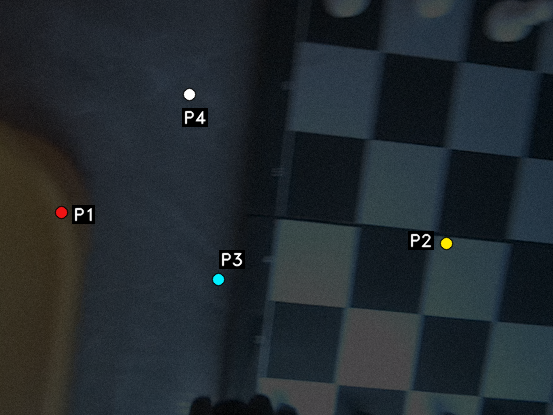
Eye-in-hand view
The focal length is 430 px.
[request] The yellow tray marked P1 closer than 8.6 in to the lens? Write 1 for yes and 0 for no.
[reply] 1
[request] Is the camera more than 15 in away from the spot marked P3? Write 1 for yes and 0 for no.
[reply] 0
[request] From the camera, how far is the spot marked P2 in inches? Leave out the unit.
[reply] 8.2
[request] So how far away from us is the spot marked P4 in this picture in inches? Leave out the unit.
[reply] 7.8
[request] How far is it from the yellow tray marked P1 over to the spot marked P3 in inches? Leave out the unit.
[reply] 3.8
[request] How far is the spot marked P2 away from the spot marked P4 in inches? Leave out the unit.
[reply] 5.4
